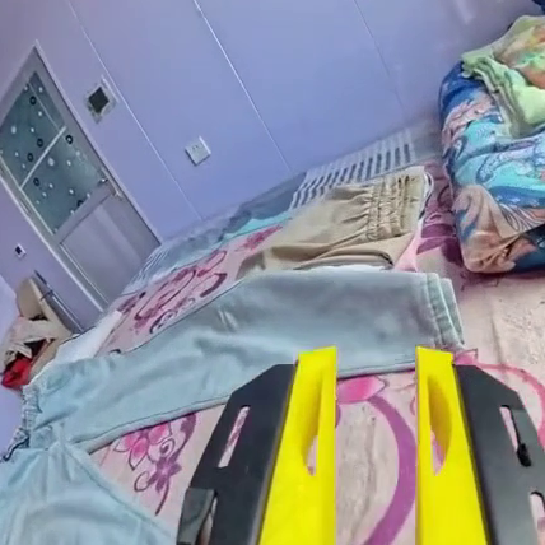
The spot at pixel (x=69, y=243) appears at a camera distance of 221.9 centimetres.
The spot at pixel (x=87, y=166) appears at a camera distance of 188.0 centimetres.
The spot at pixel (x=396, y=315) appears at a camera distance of 36.8 centimetres.
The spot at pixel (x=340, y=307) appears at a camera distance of 44.1 centimetres.
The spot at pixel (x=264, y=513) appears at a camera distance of 6.3 centimetres.
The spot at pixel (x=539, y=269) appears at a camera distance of 33.2 centimetres.
